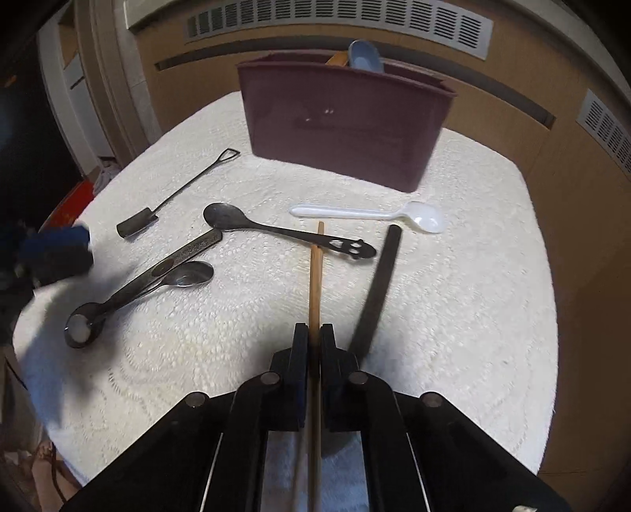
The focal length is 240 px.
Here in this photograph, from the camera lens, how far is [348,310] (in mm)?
146

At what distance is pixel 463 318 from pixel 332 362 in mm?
107

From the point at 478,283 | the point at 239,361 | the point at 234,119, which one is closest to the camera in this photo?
the point at 239,361

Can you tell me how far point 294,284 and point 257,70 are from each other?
178 millimetres

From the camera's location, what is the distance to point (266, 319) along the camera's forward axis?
0.14m

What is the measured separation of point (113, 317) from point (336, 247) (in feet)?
0.59

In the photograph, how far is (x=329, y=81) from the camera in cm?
14.3

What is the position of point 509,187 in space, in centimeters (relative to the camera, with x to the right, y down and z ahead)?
(26.0, -10.7, 23.2)

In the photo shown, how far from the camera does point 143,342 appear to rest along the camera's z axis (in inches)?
5.04

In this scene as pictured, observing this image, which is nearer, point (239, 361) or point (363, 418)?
point (363, 418)

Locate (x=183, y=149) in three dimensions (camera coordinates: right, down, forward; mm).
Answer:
(-169, -153, 254)

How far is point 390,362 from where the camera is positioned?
0.13 m

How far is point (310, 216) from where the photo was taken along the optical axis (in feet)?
0.61

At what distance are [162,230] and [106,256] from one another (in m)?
0.07

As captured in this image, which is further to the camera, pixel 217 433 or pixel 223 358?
pixel 223 358

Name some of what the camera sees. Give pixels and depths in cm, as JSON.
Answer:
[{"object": "white textured cloth", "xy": [473, 314], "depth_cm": 14.2}]

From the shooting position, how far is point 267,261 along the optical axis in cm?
16.4

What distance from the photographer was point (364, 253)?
16.4 cm
